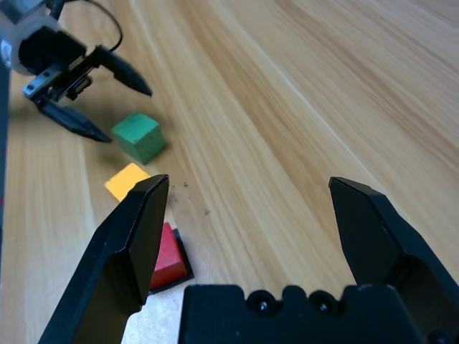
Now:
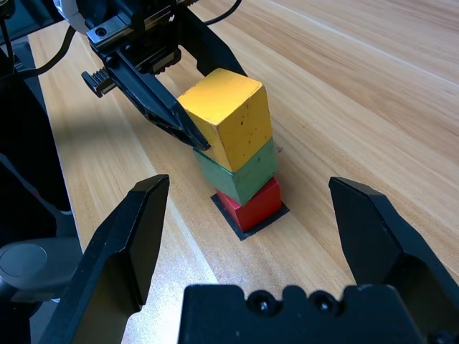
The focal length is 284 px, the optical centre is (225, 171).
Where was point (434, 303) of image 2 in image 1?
on the gripper
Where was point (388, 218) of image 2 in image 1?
on the gripper
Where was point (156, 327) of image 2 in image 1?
out of view
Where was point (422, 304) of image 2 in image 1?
on the gripper
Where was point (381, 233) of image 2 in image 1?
on the gripper
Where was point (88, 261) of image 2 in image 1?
on the gripper
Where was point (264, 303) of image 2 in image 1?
on the gripper
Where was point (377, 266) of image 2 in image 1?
on the gripper
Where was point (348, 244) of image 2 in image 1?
on the gripper
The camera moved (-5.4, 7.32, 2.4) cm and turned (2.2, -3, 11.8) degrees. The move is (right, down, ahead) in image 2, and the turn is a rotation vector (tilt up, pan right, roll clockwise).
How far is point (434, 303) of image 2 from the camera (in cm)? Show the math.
Same point in image 1: it moves with the camera, so can't triangulate
Estimated depth: about 7.2 cm
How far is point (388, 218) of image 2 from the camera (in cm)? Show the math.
Same point in image 1: it moves with the camera, so can't triangulate
Estimated depth: about 9.1 cm
